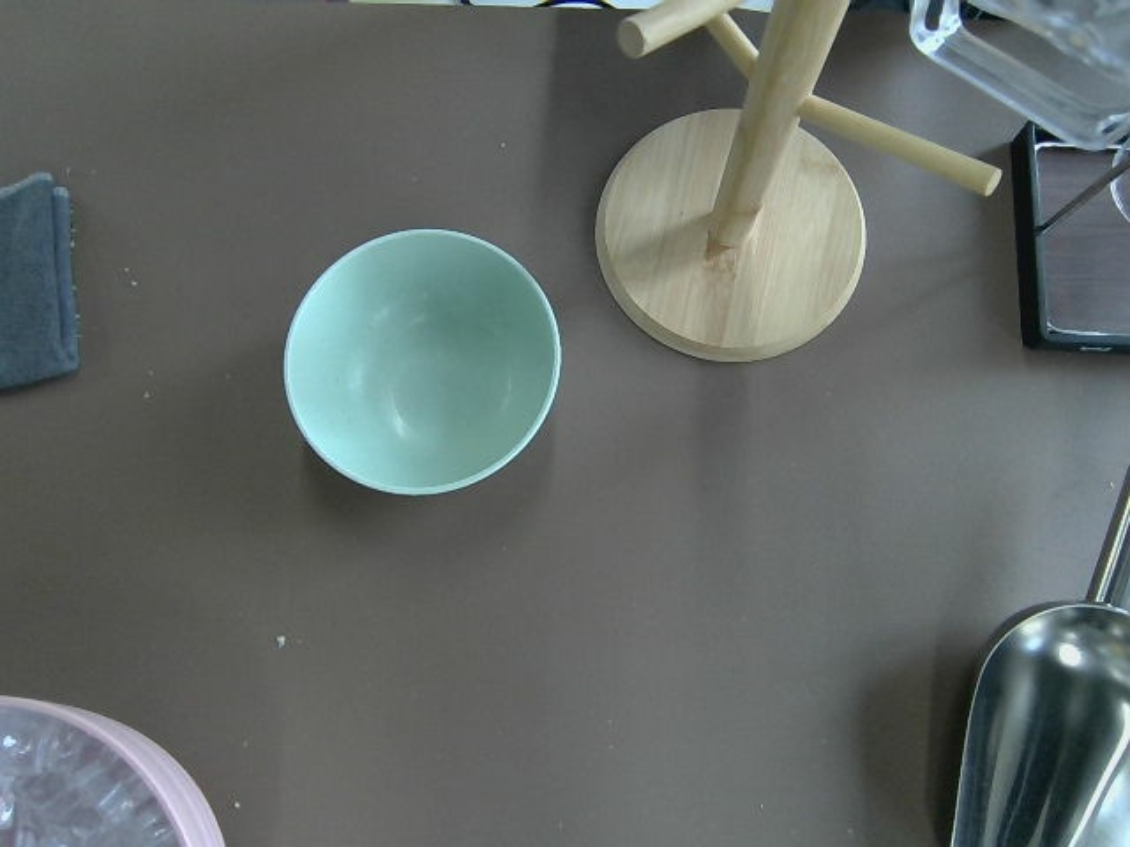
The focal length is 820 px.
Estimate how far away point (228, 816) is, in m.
0.405
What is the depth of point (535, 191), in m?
0.477
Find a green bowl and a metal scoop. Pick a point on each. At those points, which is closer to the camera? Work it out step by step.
Green bowl: at (421, 360), depth: about 44.4 cm
Metal scoop: at (1046, 759), depth: about 37.8 cm
Comparison: 37.8 < 44.4
Answer: metal scoop
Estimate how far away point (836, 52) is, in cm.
49.2
